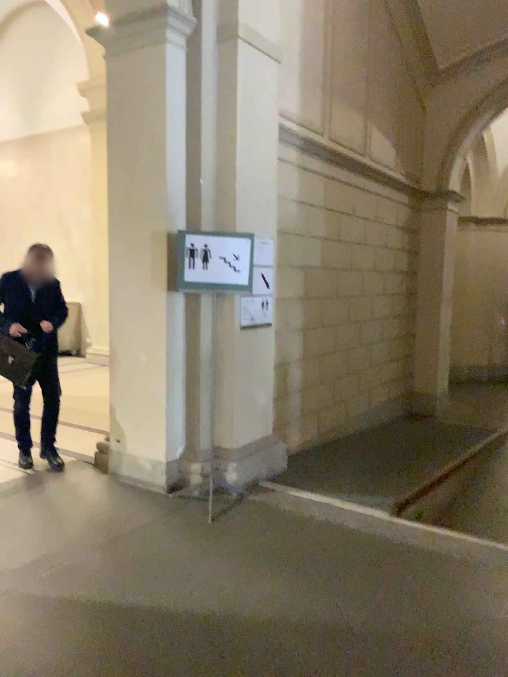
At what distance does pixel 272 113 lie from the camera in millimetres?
4180

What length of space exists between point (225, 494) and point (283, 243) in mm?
2186

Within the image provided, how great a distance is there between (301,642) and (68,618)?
1026 mm

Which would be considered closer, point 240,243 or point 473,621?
point 473,621

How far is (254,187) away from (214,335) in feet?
3.69

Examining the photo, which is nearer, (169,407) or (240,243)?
(240,243)

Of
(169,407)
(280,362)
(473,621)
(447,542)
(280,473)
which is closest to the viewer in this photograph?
(473,621)

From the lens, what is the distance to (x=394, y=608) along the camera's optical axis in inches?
103

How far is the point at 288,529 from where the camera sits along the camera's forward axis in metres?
3.44

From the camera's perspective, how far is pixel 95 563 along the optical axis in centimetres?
297

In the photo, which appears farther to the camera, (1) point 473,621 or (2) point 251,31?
(2) point 251,31

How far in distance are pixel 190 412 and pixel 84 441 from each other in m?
1.42

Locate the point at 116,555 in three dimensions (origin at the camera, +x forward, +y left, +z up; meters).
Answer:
(3.06, 0.75, -1.19)

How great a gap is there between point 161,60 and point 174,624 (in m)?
3.40

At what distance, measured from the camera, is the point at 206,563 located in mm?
3006

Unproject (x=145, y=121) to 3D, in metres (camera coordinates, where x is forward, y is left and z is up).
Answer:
(3.82, 0.74, 1.46)

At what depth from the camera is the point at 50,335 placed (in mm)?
4262

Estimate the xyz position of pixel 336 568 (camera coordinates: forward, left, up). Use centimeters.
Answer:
(297, -43, -122)

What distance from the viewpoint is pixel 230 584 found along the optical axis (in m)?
2.80

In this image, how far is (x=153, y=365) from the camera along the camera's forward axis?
3.93 m

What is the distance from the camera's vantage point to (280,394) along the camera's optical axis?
488 cm

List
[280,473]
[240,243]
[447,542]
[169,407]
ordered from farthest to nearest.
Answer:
[280,473], [169,407], [240,243], [447,542]

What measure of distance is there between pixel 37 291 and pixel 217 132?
1775 mm
